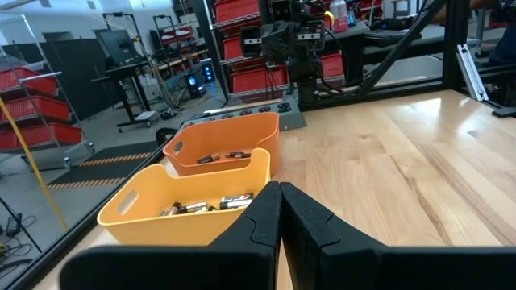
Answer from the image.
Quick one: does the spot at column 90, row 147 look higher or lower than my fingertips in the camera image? higher
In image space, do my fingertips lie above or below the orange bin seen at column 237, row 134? below
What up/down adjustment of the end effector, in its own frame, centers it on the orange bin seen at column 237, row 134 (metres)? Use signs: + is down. 0.106
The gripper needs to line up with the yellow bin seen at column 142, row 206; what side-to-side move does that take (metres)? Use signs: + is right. -0.181
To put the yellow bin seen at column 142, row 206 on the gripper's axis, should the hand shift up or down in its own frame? down
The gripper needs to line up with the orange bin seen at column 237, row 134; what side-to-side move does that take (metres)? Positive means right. -0.060
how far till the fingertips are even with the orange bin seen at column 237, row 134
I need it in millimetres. 431
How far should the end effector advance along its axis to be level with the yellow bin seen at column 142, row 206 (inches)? 8.9
